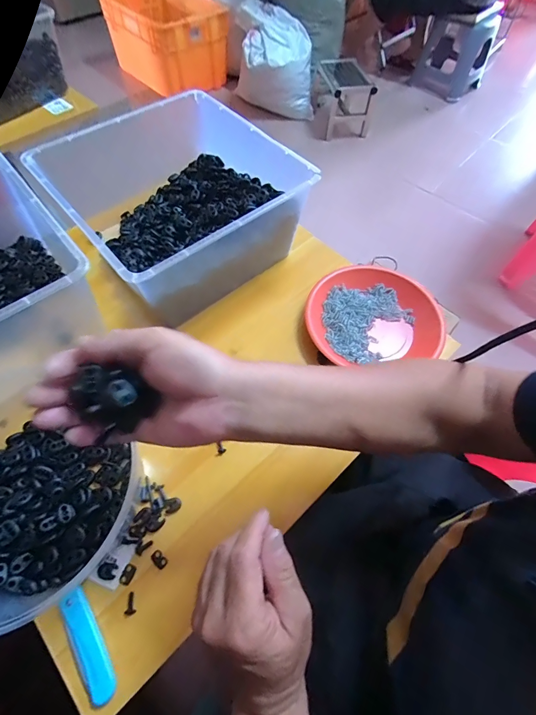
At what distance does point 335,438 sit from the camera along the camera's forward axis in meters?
0.269

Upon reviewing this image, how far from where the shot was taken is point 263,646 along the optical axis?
23.1 centimetres

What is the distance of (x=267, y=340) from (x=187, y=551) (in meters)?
0.338

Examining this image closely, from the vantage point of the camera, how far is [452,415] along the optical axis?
289mm

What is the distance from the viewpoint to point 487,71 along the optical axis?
2072mm

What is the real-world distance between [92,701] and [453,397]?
416mm

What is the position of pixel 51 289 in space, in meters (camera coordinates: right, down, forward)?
(-0.228, -0.071, 0.364)

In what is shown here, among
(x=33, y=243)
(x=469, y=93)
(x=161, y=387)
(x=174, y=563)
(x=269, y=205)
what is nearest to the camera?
(x=161, y=387)

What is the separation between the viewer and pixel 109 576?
359mm

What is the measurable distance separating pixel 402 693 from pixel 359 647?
0.216 ft

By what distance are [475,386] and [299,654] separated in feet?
0.805

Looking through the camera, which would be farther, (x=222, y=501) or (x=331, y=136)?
(x=331, y=136)

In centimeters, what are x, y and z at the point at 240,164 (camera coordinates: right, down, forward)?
(-4.5, -31.9, 57.2)

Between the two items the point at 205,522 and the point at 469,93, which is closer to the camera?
the point at 205,522

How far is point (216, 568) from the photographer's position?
10.41 inches

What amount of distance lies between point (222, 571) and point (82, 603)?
191mm

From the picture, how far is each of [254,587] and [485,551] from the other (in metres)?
0.199

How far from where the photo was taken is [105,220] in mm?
609

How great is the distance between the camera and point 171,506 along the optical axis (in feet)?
1.281

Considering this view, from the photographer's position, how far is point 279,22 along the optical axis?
5.195 ft

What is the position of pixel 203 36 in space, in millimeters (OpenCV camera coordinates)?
(-315, -1559, 1681)

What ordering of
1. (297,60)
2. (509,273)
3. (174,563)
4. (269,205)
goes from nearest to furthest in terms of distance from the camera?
(174,563) → (269,205) → (509,273) → (297,60)

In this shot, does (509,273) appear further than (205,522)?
Yes
